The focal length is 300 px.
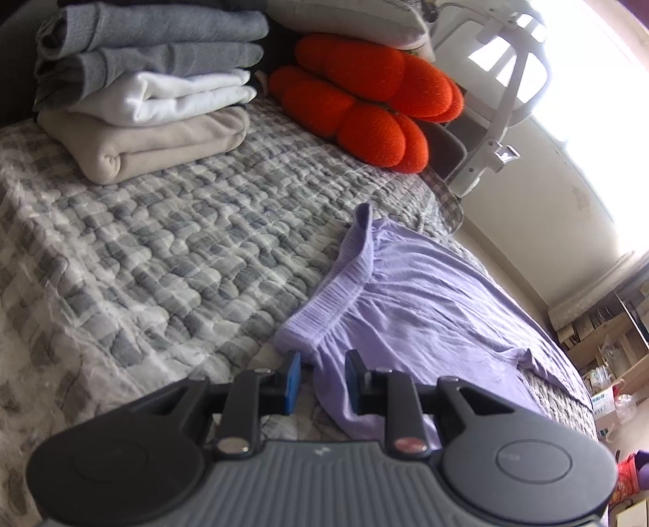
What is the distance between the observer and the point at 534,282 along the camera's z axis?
2065mm

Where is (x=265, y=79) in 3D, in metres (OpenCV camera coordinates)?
(-0.109, -0.410, 0.496)

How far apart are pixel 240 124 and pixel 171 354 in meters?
0.250

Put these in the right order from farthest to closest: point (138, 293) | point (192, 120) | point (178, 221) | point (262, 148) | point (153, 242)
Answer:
1. point (262, 148)
2. point (192, 120)
3. point (178, 221)
4. point (153, 242)
5. point (138, 293)

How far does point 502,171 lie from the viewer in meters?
1.820

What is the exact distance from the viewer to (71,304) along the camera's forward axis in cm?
10.4

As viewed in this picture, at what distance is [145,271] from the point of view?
0.167m

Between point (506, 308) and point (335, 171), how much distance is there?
32.8 cm

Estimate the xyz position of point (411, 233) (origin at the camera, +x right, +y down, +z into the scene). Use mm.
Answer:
(116, -66, 371)

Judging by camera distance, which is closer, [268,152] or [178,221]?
[178,221]

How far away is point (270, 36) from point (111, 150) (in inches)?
18.84

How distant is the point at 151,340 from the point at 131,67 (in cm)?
18.6

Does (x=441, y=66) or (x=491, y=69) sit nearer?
(x=491, y=69)

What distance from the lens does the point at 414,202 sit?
0.516 m

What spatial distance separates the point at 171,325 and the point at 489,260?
233.0 cm

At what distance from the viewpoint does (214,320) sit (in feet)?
0.571

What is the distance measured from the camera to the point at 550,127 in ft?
4.943

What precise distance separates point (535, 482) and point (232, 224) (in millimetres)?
249

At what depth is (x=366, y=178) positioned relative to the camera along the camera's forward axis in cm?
47.0

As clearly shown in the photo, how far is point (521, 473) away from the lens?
0.043 m

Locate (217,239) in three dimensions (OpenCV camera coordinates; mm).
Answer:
(-78, -34, 219)

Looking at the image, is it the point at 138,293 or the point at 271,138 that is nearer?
the point at 138,293

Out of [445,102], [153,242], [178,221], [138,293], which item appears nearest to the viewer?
[138,293]
